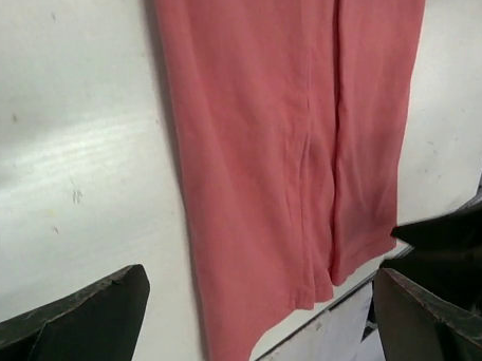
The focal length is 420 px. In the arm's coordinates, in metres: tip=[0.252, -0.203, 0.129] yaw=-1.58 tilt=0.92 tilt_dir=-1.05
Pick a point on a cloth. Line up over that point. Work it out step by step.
Cloth: pixel (289, 64)
Spot straight below the gripper: (105, 198)
Gap right in the image ≈ 0.131 m
Gap up in the image ≈ 0.055 m
Image right, in the arm's axes = (cos(yaw), sin(yaw)) = (cos(-1.58), sin(-1.58)) = (-0.009, -1.000)
Image up, in the arm's axes = (-sin(yaw), cos(yaw)) = (1.000, -0.009)
Move = gap right × image right + gap up × image up = 0.131 × (-0.009, -1.000) + 0.055 × (1.000, -0.009) = (0.054, -0.131) m
New position = tip + move = (0.252, -0.203) + (0.054, -0.131) = (0.306, -0.334) m
Length of the move = √(0.054² + (-0.131)²) = 0.142 m
Lined up before the move (within 0.02 m)? 0.142 ≥ 0.02, so no
